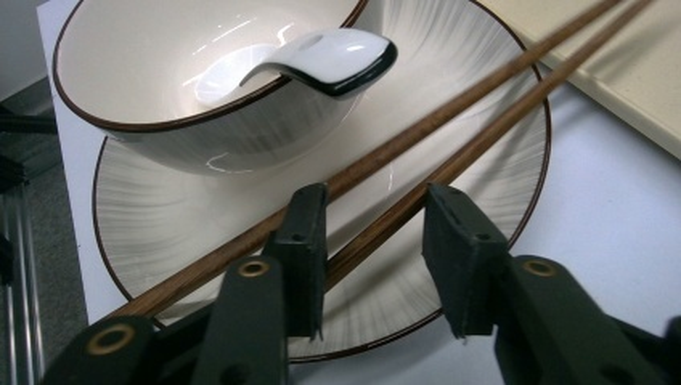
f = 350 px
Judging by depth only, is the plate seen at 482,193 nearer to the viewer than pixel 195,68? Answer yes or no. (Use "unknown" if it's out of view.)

Yes

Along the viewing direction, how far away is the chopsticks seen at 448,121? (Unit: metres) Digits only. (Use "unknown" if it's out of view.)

0.149

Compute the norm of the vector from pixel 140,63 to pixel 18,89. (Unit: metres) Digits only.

1.418

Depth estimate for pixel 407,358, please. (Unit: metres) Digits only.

0.120

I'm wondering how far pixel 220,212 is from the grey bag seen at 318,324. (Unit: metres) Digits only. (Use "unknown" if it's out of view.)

unknown

